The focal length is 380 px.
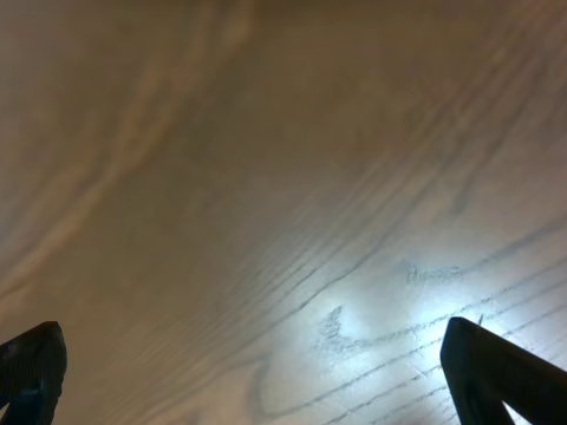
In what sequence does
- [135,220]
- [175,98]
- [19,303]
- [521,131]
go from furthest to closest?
[19,303]
[135,220]
[175,98]
[521,131]

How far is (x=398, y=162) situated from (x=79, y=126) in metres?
0.233

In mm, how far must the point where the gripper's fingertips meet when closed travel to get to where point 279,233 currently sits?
181

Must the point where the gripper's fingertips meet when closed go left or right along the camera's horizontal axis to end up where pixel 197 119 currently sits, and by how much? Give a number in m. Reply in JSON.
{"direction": "left", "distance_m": 0.052}

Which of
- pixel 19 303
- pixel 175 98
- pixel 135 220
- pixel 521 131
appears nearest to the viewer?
pixel 521 131

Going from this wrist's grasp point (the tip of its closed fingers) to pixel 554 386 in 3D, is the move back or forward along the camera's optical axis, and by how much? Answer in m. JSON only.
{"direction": "back", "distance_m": 0.028}

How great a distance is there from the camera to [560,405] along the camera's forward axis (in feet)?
0.212

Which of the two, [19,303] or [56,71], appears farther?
[19,303]

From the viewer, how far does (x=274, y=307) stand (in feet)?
0.947

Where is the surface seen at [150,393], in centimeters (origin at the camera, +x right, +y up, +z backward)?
(-11.8, -16.0, -32.9)

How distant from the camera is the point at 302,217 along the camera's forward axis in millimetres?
268

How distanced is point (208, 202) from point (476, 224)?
179mm

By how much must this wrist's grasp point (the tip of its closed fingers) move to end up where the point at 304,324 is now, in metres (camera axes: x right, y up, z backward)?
(0.023, -0.049, -0.193)

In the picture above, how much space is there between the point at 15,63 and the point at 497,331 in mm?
398

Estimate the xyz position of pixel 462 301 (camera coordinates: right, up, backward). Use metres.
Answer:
(0.118, -0.059, -0.265)

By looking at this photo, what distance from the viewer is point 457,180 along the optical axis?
248mm

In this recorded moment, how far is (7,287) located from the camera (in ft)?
1.077

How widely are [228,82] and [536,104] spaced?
0.607 feet

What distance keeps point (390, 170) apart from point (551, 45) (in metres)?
0.107

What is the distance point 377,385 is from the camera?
0.952 feet

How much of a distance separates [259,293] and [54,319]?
19.5 centimetres

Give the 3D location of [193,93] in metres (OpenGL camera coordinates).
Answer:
(-0.063, 0.082, -0.260)

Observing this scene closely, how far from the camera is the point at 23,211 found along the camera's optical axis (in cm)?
30.6

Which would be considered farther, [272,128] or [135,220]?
[135,220]

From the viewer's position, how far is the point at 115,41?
0.852 feet

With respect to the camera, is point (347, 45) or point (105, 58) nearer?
point (347, 45)

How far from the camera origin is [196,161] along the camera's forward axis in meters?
0.271
